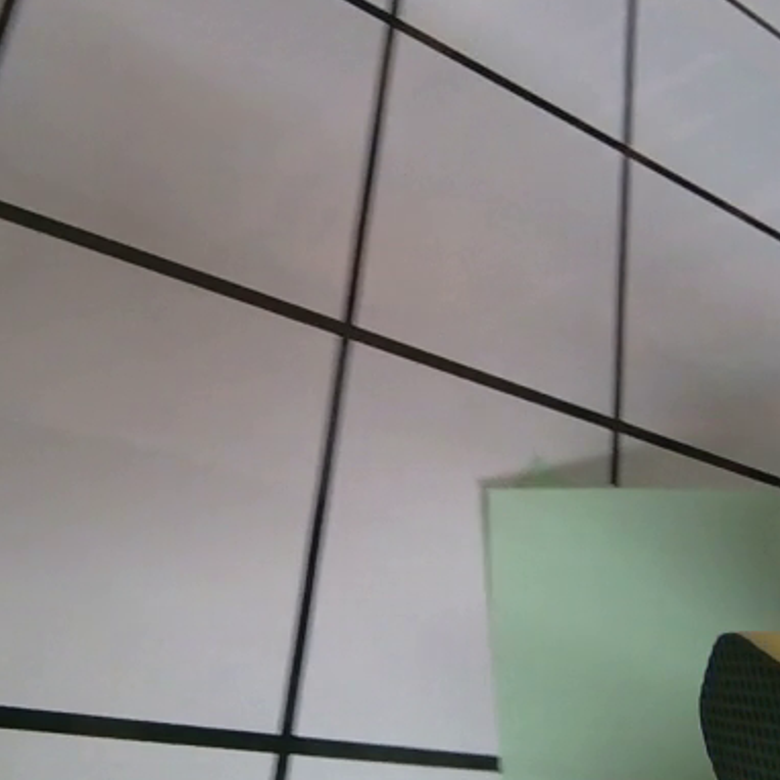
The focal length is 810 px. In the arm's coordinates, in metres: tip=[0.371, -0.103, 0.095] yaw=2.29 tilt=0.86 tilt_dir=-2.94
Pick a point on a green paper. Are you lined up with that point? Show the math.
Green paper: pixel (617, 585)
Going straight down, the gripper lands at: (103, 631)
Gap right in the image ≈ 0.152 m
Gap up in the image ≈ 0.009 m
Image right, in the arm's axes = (cos(yaw), sin(yaw)) = (cos(2.29), sin(2.29)) = (-0.659, 0.752)
Image up, in the arm's axes = (-sin(yaw), cos(yaw)) = (-0.752, -0.659)
Move = gap right × image right + gap up × image up = 0.152 × (-0.659, 0.752) + 0.009 × (-0.752, -0.659) = (-0.107, 0.108) m
Target = tip + move = (0.371, -0.103) + (-0.107, 0.108) = (0.264, 0.005) m
Length of the move = √((-0.107)² + 0.108²) = 0.152 m
Lined up (within 0.02 m)? 0.152 ≥ 0.02, so no
